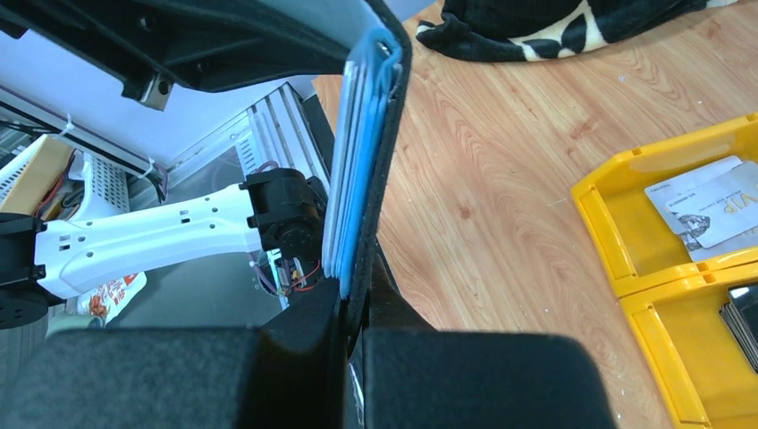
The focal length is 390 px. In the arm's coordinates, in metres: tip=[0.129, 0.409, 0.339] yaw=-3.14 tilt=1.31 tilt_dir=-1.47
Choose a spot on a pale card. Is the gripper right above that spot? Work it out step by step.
Pale card: at (714, 210)
Spot straight below the gripper: (473, 343)
Gap right in the image ≈ 0.239 m
Gap up in the image ≈ 0.108 m
Image right, in the arm's axes = (cos(yaw), sin(yaw)) = (cos(-3.14), sin(-3.14)) = (-1.000, -0.002)
Image up, in the arm's axes = (-sin(yaw), cos(yaw)) = (0.002, -1.000)
Move = gap right × image right + gap up × image up = 0.239 × (-1.000, -0.002) + 0.108 × (0.002, -1.000) = (-0.239, -0.108) m
New position = tip + move = (0.129, 0.409) + (-0.239, -0.108) = (-0.110, 0.301) m
Distance to move = √((-0.239)² + (-0.108)²) = 0.262 m
Lined up (within 0.02 m)? 0.262 ≥ 0.02, so no
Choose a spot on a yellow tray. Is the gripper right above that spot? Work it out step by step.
Yellow tray: at (640, 249)
Spot straight below the gripper: (473, 343)
Gap right in the image ≈ 0.177 m
Gap up in the image ≈ 0.084 m
Image right, in the arm's axes = (cos(yaw), sin(yaw)) = (cos(-3.14), sin(-3.14)) = (-1.000, -0.002)
Image up, in the arm's axes = (-sin(yaw), cos(yaw)) = (0.002, -1.000)
Move = gap right × image right + gap up × image up = 0.177 × (-1.000, -0.002) + 0.084 × (0.002, -1.000) = (-0.177, -0.084) m
New position = tip + move = (0.129, 0.409) + (-0.177, -0.084) = (-0.048, 0.325) m
Distance to move = √((-0.177)² + (-0.084)²) = 0.196 m
Lined up (within 0.02 m)? 0.196 ≥ 0.02, so no
